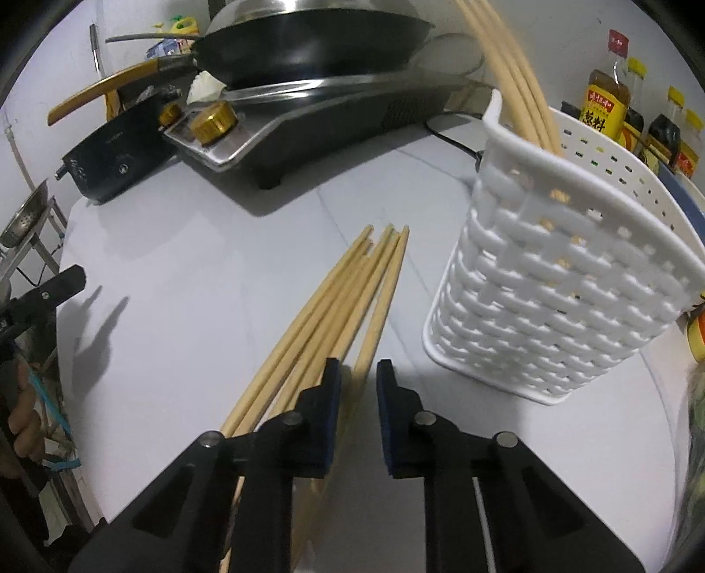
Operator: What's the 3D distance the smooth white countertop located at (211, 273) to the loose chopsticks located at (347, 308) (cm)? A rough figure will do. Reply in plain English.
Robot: The real-world distance between the smooth white countertop located at (211, 273) and the loose chopsticks located at (347, 308) is approximately 11 centimeters.
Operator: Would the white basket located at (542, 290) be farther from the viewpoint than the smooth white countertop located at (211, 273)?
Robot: no
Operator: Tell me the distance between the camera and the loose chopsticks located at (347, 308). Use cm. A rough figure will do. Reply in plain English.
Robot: The loose chopsticks located at (347, 308) have a depth from the camera of 15 centimeters.
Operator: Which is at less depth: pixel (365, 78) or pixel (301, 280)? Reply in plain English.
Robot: Between pixel (365, 78) and pixel (301, 280), the one that comes first in depth is pixel (301, 280).
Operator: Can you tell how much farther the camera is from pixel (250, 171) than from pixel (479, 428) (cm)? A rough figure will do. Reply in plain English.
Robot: Relative to the camera, pixel (250, 171) is deeper than pixel (479, 428) by 9 centimeters.
